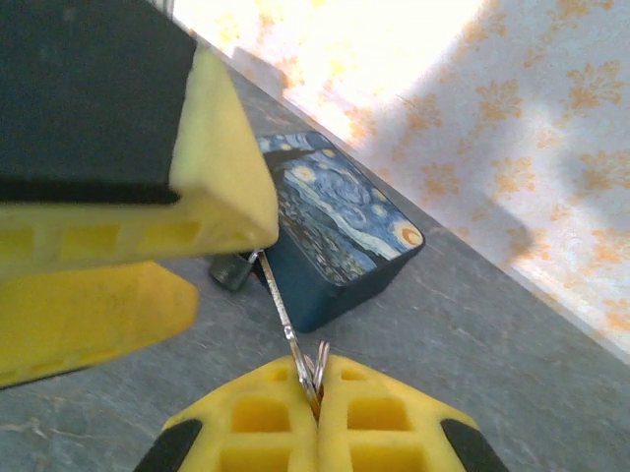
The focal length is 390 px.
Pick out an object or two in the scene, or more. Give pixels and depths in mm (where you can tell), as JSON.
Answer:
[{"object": "blue starry tin", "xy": [339, 232], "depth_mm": 314}, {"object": "grey table", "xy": [472, 324], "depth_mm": 412}, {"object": "key", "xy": [281, 308]}, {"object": "padlock", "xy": [232, 268], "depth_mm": 319}]

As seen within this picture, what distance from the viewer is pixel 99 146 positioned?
0.049m

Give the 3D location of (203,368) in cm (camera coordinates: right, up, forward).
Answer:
(-8.3, -9.7, 27.4)

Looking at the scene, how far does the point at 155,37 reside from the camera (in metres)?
0.063

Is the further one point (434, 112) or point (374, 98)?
point (374, 98)

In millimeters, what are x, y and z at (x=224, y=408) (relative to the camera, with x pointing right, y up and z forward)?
(-17, -31, 67)

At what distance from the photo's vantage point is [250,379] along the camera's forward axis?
7.8 centimetres

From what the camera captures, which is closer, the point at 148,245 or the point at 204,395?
the point at 148,245

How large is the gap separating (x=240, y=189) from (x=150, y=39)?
1.10 inches

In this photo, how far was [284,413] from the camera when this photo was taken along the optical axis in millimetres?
71

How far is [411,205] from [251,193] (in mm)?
485

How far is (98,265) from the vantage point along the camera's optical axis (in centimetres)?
6.4

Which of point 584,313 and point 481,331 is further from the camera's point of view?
point 584,313

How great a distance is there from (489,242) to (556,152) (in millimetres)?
143

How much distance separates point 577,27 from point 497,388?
0.377 m

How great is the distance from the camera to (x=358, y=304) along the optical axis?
36.5cm

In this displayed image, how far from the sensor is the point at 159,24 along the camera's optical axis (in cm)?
6.5

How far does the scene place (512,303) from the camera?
466mm
